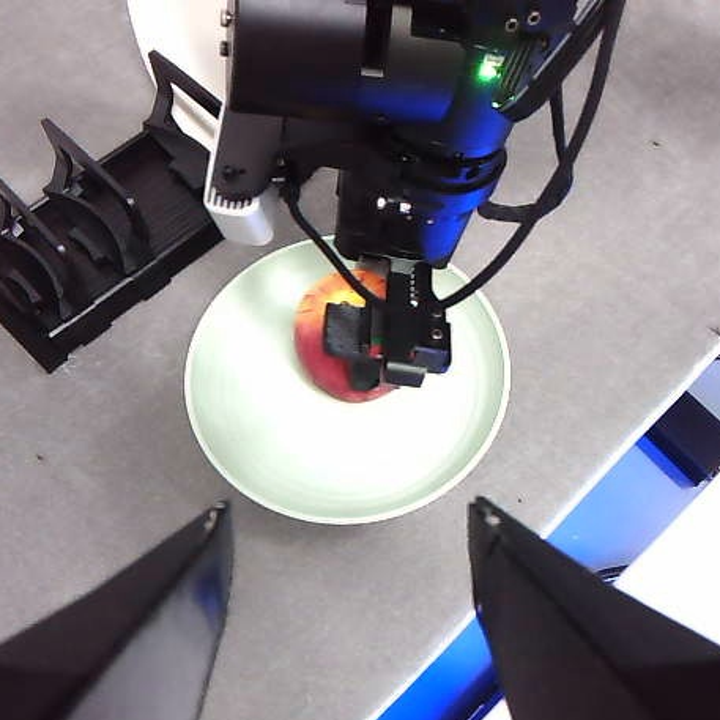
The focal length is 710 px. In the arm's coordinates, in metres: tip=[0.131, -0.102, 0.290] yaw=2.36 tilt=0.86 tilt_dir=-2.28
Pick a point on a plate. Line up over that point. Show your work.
Plate: at (311, 457)
Where the gripper would land: (399, 702)
Offset right in the image ≈ -0.049 m
Offset up in the image ≈ 0.136 m
Image right, in the arm's axes = (cos(yaw), sin(yaw)) = (cos(2.36), sin(2.36)) = (-0.710, 0.704)
Image up, in the arm's axes = (-sin(yaw), cos(yaw)) = (-0.704, -0.710)
Move = offset right × image right + offset up × image up = -0.049 × (-0.710, 0.704) + 0.136 × (-0.704, -0.710) = (-0.061, -0.131) m
New position = tip + move = (0.131, -0.102) + (-0.061, -0.131) = (0.070, -0.233) m
Distance to move = √((-0.061)² + (-0.131)²) = 0.145 m
Already lined up (within 0.02 m)? 0.145 ≥ 0.02, so no
